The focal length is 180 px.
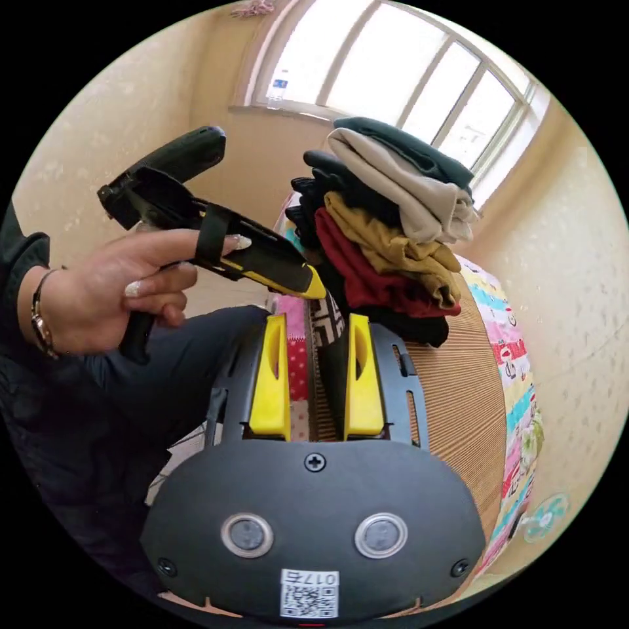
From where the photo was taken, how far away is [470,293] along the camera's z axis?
851mm

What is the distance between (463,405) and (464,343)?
0.883ft

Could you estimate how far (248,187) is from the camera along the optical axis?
1.19 m

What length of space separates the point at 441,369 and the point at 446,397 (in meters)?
0.10

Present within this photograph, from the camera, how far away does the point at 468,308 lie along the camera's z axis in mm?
758

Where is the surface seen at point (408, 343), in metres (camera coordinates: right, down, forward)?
(0.275, 0.066, 0.496)

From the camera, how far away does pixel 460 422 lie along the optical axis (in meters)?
0.45

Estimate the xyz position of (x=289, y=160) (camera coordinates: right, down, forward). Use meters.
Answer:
(-0.186, -1.187, 1.034)

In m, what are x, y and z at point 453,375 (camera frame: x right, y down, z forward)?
(0.482, 0.187, 0.518)

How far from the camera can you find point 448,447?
39.4 centimetres

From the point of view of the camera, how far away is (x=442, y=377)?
49.8 cm

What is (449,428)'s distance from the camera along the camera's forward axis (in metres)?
0.42

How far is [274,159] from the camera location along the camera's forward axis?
1.03m

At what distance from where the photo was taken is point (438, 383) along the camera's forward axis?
481mm
